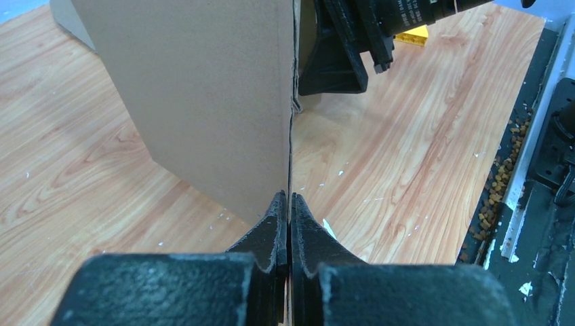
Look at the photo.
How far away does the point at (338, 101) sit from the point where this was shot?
0.380 m.

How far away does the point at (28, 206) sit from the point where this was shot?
0.290 m.

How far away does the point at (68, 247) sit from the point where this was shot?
0.269 m.

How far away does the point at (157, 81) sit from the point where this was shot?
0.192 m.

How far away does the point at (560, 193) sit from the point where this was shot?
0.309 m.

